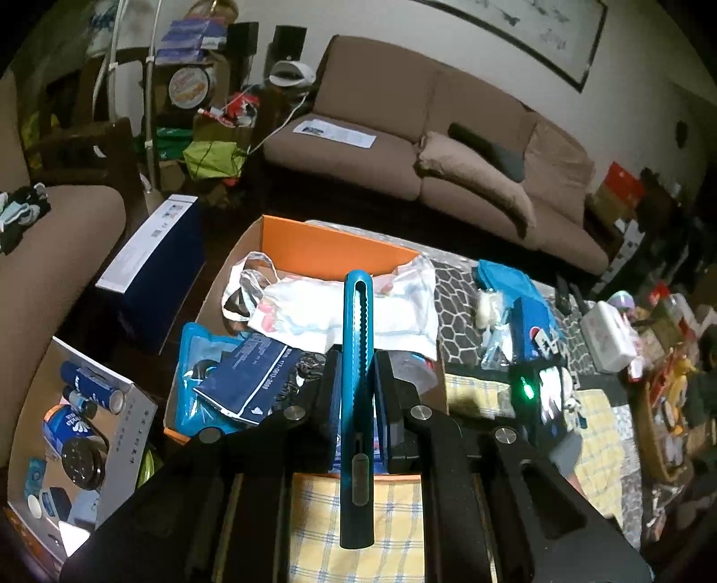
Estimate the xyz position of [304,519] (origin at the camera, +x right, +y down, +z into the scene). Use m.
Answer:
(-0.051, 0.227, 0.200)

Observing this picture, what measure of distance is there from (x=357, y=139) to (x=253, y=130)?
411 mm

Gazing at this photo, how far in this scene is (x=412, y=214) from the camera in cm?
103.3

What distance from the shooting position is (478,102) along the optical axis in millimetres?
1158

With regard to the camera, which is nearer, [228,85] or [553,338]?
[553,338]

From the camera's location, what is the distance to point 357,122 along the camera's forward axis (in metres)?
1.246

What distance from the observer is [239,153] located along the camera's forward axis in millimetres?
969

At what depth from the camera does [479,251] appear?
3.596 ft

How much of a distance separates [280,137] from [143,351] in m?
0.840

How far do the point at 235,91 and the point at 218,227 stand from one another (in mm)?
889

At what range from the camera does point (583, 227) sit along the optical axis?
1.277 metres

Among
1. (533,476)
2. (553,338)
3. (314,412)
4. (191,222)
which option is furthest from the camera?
(191,222)

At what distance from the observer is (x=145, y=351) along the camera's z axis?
600 millimetres

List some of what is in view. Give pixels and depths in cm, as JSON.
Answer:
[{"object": "teal utility knife", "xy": [358, 358], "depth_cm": 11.7}, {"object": "orange box", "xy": [332, 250], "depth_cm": 38.7}]

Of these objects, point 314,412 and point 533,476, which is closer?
point 533,476

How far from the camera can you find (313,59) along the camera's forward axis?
3.784 feet

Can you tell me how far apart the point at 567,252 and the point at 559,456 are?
129.6 cm

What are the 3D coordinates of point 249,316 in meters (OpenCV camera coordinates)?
(-0.119, 0.030, 0.293)
